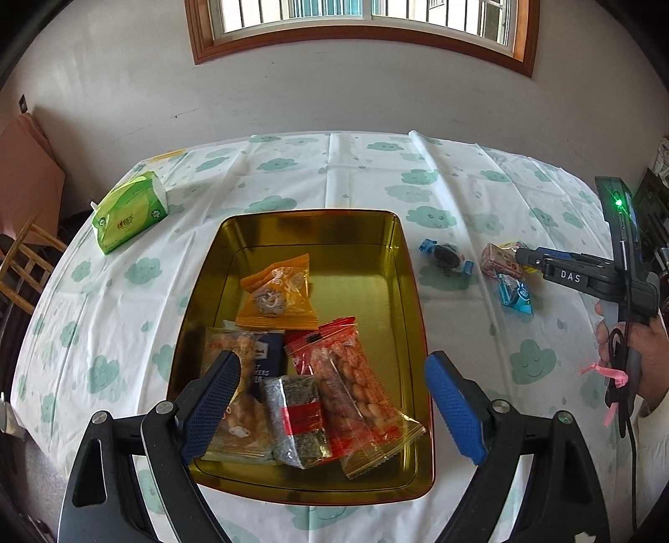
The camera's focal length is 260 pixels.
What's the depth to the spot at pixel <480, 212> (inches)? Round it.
12 in
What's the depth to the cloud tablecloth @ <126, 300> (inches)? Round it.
10 in
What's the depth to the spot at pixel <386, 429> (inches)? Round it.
6 in
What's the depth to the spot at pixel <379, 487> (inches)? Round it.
6 in
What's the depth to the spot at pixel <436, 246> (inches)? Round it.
10 in
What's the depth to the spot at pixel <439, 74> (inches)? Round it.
30 in
